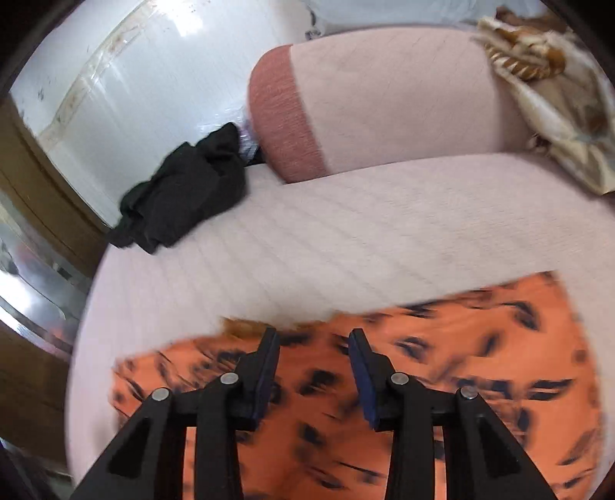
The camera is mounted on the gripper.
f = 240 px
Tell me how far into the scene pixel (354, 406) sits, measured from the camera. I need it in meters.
~0.112 m
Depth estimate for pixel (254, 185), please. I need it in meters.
~0.284 m
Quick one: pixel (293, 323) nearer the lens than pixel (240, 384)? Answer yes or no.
No
